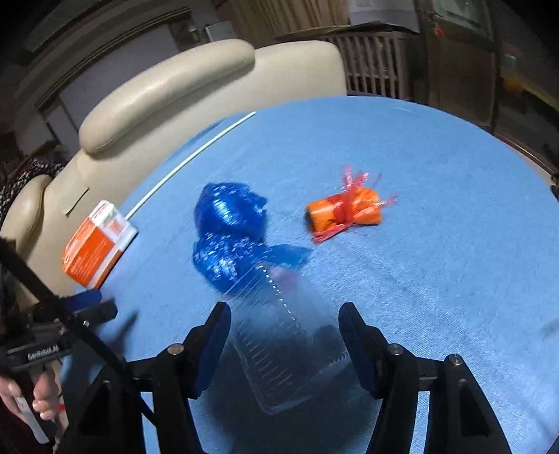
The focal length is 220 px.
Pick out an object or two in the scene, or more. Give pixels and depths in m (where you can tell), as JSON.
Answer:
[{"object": "blue counter", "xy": [440, 282], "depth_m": 0.137}, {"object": "crumpled blue plastic bag", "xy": [232, 232], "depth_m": 0.165}, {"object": "orange roll", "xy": [345, 212], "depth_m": 0.179}, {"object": "clear plastic cup", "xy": [289, 339]}]

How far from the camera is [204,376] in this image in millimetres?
67

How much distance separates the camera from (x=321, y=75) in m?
0.599

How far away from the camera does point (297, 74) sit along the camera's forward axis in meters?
0.559

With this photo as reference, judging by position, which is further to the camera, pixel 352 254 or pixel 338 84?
pixel 338 84

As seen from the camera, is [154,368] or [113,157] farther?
[113,157]

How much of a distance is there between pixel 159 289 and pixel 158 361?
172mm

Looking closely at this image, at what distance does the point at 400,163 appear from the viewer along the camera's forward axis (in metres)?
0.245

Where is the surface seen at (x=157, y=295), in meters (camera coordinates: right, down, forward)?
(-0.133, 0.072, 0.205)

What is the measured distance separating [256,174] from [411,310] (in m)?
0.254

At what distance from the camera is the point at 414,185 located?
0.699 ft

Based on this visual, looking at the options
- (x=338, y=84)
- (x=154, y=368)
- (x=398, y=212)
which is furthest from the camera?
(x=338, y=84)

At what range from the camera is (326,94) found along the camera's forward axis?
650 mm

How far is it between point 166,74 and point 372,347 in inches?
23.15

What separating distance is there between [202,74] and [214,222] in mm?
468

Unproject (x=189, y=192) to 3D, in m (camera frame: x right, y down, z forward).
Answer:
(-0.143, -0.058, 0.330)

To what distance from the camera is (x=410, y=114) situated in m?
0.344

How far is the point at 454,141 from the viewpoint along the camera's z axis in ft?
0.844
